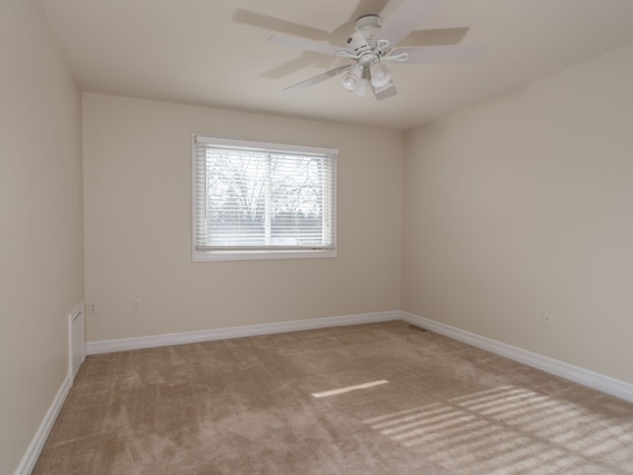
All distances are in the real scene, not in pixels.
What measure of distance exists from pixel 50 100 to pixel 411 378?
3.17 m

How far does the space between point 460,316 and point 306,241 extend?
186cm

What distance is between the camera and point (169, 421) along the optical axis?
2131 mm

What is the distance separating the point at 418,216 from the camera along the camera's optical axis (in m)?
4.42

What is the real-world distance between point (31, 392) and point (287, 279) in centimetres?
261

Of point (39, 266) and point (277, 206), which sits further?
point (277, 206)

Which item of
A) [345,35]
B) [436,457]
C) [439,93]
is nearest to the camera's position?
[436,457]

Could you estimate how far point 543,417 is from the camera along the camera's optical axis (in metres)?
2.28

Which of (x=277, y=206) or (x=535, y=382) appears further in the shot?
(x=277, y=206)

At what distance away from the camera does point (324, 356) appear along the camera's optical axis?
329 centimetres

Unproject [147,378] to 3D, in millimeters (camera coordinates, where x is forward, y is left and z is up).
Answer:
(2713, 1319, -1101)

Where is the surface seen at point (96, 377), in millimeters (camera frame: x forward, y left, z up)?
(2704, 1722, -1095)

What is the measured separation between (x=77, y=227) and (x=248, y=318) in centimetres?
187

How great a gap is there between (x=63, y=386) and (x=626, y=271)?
12.9 feet

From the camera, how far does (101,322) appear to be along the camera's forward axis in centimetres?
327

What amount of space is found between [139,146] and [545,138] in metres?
3.64

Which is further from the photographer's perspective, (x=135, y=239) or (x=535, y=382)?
(x=135, y=239)

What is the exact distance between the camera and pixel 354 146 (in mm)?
4387

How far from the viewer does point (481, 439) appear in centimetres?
203

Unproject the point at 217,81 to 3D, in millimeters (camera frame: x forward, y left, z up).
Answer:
(3003, 849, 1332)

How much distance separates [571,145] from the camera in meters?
2.85

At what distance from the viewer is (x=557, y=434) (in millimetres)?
2097

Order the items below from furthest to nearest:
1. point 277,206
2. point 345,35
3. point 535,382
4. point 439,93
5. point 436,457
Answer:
point 277,206 → point 439,93 → point 535,382 → point 345,35 → point 436,457
